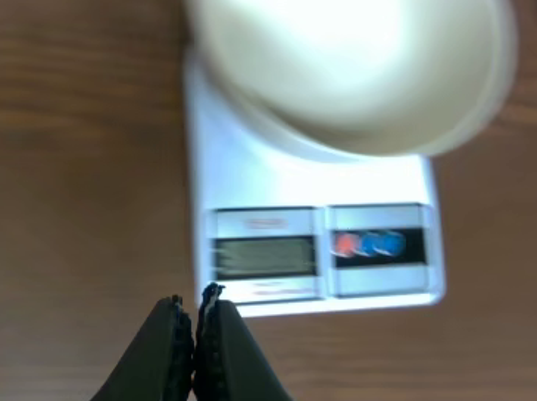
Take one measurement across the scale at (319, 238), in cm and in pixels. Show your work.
Physical size ≈ 15.6 cm
Edges: (192, 185), (432, 173)
Apparent size = √((432 - 192)² + (185 - 173)²) = 240 px
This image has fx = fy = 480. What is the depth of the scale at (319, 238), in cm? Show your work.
Distance = focal length · physical size / apparent size = 480 · 15.6 / 240 = 31.2 cm
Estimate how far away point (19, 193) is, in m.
0.29
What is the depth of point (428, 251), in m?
0.30
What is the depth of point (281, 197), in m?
0.29
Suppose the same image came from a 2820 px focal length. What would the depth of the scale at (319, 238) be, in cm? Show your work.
Distance = focal length · physical size / apparent size = 2820 · 15.6 / 240 = 183.3 cm
